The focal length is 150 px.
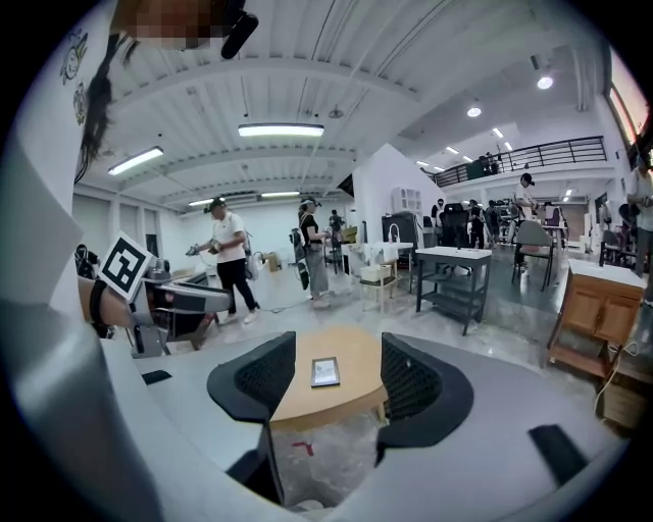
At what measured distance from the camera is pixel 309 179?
4.443 m

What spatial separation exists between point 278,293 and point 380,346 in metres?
2.667

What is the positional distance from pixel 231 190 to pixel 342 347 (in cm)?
495.9

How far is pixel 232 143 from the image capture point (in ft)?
6.769

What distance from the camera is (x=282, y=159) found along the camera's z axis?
3.097 metres

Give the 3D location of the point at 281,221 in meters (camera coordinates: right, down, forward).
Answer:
(-1.952, -1.428, 5.425)

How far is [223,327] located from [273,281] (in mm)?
2185

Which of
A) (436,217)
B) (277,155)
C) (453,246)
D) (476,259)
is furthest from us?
(436,217)

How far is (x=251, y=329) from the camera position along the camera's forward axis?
66.34 inches

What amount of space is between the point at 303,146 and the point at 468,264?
10.962ft

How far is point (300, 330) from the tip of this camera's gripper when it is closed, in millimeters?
1762

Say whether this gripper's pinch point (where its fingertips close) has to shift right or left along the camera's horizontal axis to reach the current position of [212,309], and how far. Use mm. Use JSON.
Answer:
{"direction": "left", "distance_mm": 154}

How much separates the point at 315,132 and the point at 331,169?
2346mm

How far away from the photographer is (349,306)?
2.153 m

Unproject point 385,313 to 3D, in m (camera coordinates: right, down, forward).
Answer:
(0.648, 0.676, 1.847)

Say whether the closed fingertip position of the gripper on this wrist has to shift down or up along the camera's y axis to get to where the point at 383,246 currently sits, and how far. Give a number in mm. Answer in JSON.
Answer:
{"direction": "up", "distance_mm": 272}

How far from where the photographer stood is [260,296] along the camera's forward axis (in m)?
2.641

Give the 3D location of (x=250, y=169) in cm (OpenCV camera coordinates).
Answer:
(-208.3, -226.4, 324.2)

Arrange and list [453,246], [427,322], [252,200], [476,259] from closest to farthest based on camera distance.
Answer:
1. [476,259]
2. [427,322]
3. [453,246]
4. [252,200]

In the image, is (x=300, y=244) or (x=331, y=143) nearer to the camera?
(x=300, y=244)

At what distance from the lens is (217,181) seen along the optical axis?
3381 millimetres

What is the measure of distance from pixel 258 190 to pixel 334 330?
517.9 centimetres

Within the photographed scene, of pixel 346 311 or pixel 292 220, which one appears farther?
pixel 292 220

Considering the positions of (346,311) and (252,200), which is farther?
(252,200)

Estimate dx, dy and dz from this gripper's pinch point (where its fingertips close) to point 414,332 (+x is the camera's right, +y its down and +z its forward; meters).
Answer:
(0.823, 0.682, 1.267)

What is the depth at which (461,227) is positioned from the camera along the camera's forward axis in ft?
6.973

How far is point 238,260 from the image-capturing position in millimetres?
1813
